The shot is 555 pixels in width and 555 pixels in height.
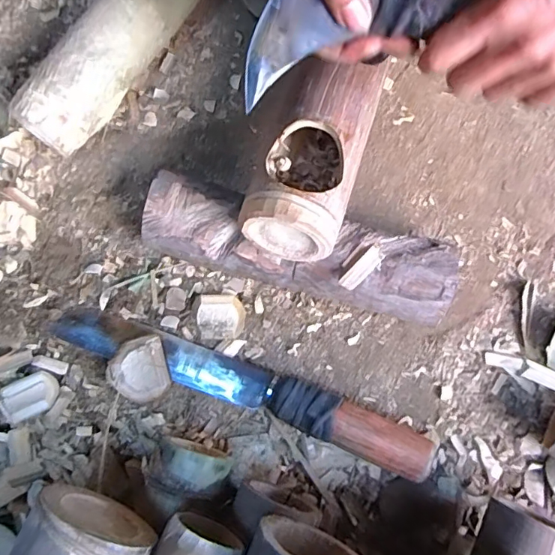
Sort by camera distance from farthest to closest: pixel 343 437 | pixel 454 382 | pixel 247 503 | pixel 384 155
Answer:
pixel 384 155 > pixel 454 382 > pixel 343 437 > pixel 247 503

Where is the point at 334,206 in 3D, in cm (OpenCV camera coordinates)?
(4.2, -5.2, 35.8)

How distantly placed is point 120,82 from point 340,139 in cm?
23.0

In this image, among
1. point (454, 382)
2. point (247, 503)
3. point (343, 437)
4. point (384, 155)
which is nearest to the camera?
point (247, 503)

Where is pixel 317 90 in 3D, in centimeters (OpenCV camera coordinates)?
(3.1, -14.5, 37.4)

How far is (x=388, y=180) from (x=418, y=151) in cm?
4.4

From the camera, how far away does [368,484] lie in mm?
411

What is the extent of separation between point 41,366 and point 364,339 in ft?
0.954

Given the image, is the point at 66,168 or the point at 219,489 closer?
the point at 219,489

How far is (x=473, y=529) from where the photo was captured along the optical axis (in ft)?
1.324

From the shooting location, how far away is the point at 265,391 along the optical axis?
16.22 inches

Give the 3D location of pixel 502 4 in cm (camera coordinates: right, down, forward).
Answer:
(12.1, -14.7, 26.3)

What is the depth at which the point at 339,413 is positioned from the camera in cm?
39.4

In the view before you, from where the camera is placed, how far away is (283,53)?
0.309 meters

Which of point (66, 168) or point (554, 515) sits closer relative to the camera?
point (554, 515)

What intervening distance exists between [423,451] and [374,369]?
0.079m

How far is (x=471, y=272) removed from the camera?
0.458 metres

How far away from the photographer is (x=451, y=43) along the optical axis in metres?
0.288

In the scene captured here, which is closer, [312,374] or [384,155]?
[312,374]

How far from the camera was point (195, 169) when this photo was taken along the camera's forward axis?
48.3cm

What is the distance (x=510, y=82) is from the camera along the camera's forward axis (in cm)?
29.9

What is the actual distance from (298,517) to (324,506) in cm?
7.0

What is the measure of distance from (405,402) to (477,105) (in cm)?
30.5
